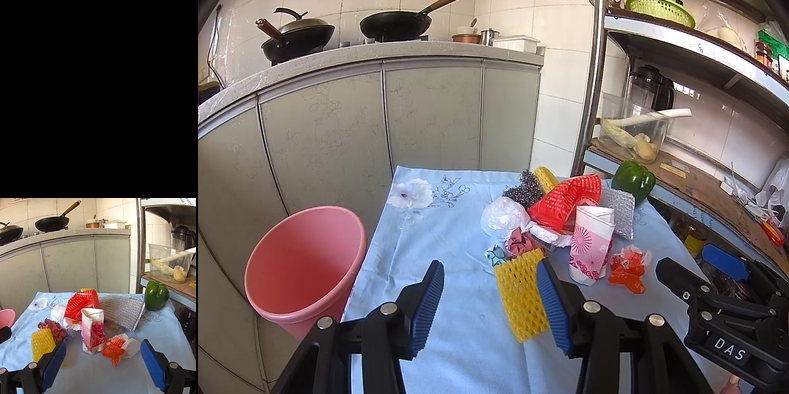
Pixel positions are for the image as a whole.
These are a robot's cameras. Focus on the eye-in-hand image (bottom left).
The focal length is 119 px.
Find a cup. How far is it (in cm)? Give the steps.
Location: (93, 331)
Endpoints: (91, 307), (95, 352)
Size in the image = √((95 − 91)² + (352 − 307)²) = 45 px
Real size ≈ 9.0 cm
Distance from the camera = focal length × real size ÷ size in the image = 119 × 9.0 ÷ 45 = 23.8 cm
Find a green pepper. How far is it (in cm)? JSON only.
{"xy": [157, 296], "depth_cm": 30.6}
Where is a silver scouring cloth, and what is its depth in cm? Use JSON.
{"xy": [122, 311], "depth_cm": 27.8}
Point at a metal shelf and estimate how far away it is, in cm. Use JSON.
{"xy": [194, 305], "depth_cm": 34.4}
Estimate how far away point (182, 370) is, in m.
0.061
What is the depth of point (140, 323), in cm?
29.8
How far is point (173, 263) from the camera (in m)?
0.477
